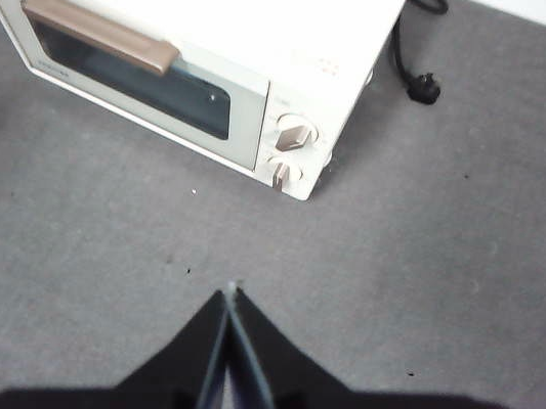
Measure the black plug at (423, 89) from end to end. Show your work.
True size ≈ 3.9 cm
Edge pixels: (415, 78), (433, 103)
Size in pixels = √((433 − 415)² + (103 − 78)²) = 31 px
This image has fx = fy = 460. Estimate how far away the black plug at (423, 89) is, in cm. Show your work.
Distance = focal length × true size / size in pixels = 460 × 3.9 / 31 = 57.9 cm
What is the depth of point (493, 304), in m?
0.500
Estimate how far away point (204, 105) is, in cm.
43.3
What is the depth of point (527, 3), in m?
0.641
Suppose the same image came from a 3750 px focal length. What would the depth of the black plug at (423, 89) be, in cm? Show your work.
Distance = focal length × true size / size in pixels = 3750 × 3.9 / 31 = 471.8 cm
